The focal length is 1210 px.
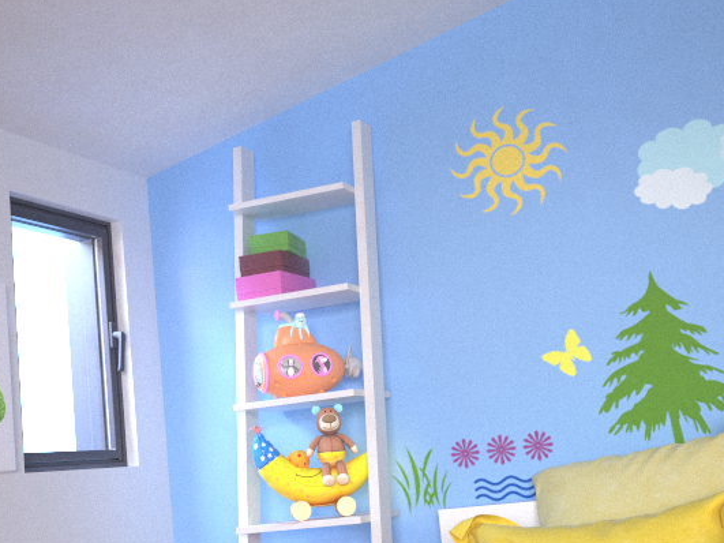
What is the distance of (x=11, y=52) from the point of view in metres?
2.64

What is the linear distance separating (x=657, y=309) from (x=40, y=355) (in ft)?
5.12

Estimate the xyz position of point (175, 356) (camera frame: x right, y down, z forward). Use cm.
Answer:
(-54, 25, 348)

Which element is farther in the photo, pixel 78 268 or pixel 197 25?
pixel 78 268

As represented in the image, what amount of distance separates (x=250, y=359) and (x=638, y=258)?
105 centimetres

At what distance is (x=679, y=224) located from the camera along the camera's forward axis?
299cm

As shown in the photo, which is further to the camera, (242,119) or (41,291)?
(242,119)

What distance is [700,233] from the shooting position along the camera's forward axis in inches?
117

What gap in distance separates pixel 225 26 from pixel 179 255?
2.90ft

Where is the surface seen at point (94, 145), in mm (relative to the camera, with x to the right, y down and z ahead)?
(-721, -340, 3248)

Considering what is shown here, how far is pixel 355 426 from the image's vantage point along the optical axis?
325cm

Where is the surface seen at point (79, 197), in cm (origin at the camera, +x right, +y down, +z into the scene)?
(-76, -20, 325)

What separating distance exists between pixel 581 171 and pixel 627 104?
204 mm

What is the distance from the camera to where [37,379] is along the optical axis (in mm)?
3056

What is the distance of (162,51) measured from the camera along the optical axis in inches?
113

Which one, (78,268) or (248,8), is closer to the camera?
(248,8)

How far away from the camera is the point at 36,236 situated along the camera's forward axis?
3.14 meters

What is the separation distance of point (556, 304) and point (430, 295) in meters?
0.34

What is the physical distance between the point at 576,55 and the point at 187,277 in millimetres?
1264

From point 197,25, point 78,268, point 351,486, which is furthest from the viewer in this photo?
point 78,268

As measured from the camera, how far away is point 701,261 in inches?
116

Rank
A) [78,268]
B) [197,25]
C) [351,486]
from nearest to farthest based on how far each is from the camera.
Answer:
[197,25], [351,486], [78,268]

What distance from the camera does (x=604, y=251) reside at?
3.05 meters
